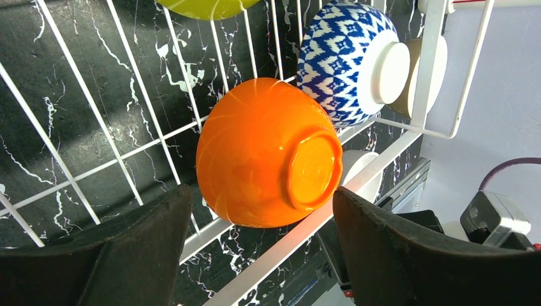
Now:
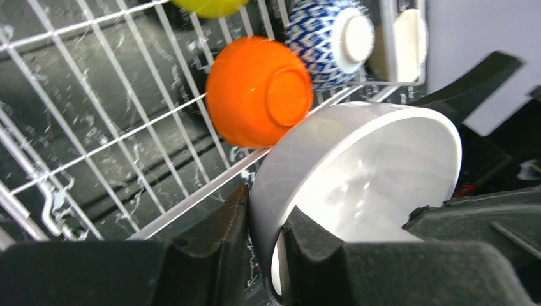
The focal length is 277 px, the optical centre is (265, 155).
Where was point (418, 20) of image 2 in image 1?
[443, 47]
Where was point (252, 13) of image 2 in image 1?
[255, 12]
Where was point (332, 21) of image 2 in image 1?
[365, 45]
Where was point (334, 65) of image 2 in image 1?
[356, 103]
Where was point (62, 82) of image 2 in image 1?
out of view
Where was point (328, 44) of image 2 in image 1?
[354, 76]
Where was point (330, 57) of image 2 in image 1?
[353, 93]
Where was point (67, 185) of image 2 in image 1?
out of view
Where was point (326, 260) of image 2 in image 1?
on the gripper
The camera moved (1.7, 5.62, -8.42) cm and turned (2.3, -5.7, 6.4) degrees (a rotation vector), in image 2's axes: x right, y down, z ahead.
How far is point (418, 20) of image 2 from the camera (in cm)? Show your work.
Same point in image 1: (443, 47)
Lens distortion: small
Corrected for the turn = (443, 47) rotated by (-2.3, 5.7, -6.4) degrees = (467, 31)
Parallax in x = 467 − 418 = 49 px
Pixels from centre = 467 − 265 = 202 px
Depth = (focal length × move right − pixels from centre × move ahead) / parallax = (277 × 1.7 − 202 × (-8.42)) / 49 = (470.9 − (-1700.84)) / 49 = 2171.74 / 49 = 44.3 cm
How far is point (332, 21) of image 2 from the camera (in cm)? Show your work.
Same point in image 1: (365, 45)
Lens distortion: small
Corrected for the turn = (365, 45) rotated by (-2.3, 5.7, -6.4) degrees = (383, 41)
Parallax in x = 383 − 332 = 51 px
Pixels from centre = 383 − 265 = 118 px
Depth = (focal length × move right − pixels from centre × move ahead) / parallax = (277 × 1.7 − 118 × (-8.42)) / 51 = (470.9 − (-993.56)) / 51 = 1464.46 / 51 = 28.7 cm
